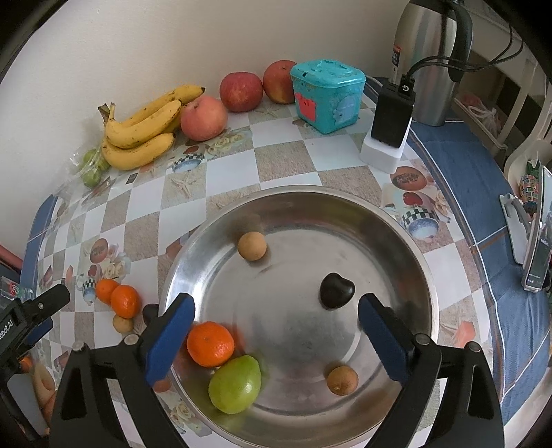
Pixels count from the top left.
From this vantage point, how far off is point <364, 92> in centimetres? 30 centimeters.
Point <209, 331> vs point <174, 156>: is the first one farther from the camera? Yes or no? No.
Give the depth of point <197, 93> relative to the camera. Report lengths in centimetres. 27 centimeters.
Give the 3D distance separating point <225, 62> and point <209, 331>. Report lengths in centimetres. 42 centimeters.
please estimate depth for point <135, 201>
Report lengths in centimetres. 26 centimeters.
Find the real distance, not the image one, between point <364, 92> and point <135, 201>. Report lengths in centimetres. 43 centimeters.
